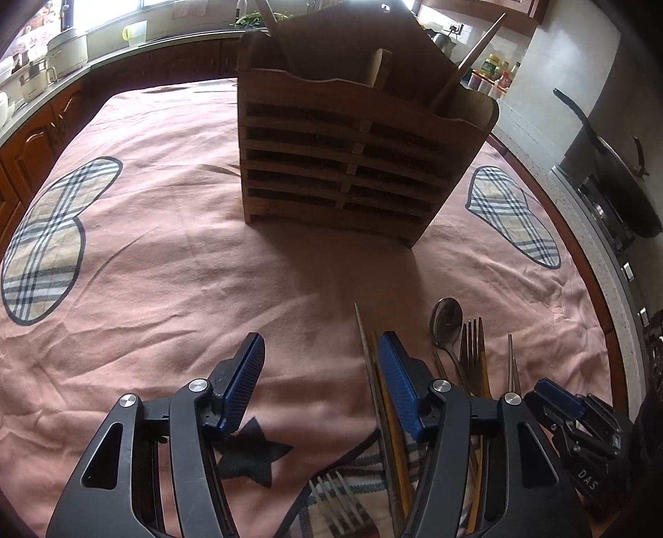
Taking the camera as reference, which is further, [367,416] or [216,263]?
[216,263]

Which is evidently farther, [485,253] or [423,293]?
[485,253]

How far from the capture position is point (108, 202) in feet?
0.557

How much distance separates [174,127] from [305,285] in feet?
0.890

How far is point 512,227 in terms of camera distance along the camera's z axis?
0.859 feet

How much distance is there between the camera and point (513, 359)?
0.524ft

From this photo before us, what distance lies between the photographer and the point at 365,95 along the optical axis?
4.17 inches

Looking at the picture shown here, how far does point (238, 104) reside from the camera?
0.111 metres

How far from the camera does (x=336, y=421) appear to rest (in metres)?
0.122

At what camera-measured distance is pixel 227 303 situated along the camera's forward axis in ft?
0.492

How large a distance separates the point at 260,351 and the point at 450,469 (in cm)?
9.4

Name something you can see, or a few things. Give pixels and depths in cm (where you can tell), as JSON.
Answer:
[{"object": "gold-handled fork", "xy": [473, 344], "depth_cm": 15.6}, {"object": "wok", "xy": [613, 174]}, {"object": "spoon", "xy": [444, 323], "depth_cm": 15.8}, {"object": "wooden utensil holder", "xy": [352, 165], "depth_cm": 14.5}]

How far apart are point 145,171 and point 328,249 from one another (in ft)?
0.655

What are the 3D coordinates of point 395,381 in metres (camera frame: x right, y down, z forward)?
(0.030, 0.044, 0.092)

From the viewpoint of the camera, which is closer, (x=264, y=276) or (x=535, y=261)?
(x=264, y=276)

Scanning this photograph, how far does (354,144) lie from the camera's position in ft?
0.436

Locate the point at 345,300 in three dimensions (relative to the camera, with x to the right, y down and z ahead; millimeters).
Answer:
(17, 19, 167)

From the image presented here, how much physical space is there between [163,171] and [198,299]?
0.491ft
